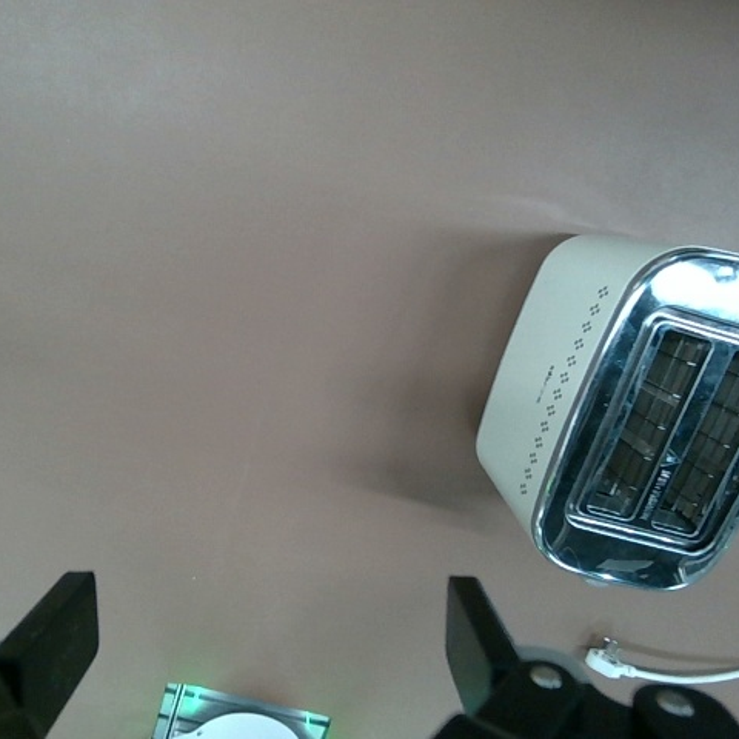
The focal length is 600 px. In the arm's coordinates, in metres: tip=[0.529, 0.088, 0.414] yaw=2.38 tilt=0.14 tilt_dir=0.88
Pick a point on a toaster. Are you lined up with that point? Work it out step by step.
Toaster: pixel (642, 408)
Spot straight below the gripper: (295, 325)
Offset right in the image ≈ 0.251 m
Offset up in the image ≈ -0.037 m
Image right, in the arm's axes = (cos(yaw), sin(yaw)) = (cos(2.38), sin(2.38)) = (-0.724, 0.690)
Image up, in the arm's axes = (-sin(yaw), cos(yaw)) = (-0.690, -0.724)
Move = offset right × image right + offset up × image up = 0.251 × (-0.724, 0.690) + (-0.037) × (-0.690, -0.724) = (-0.156, 0.200) m
Goal = tip + move = (0.529, 0.088) + (-0.156, 0.200) = (0.373, 0.288) m
Length of the move = √((-0.156)² + 0.200²) = 0.254 m
Lined up (within 0.02 m)? 0.254 ≥ 0.02, so no
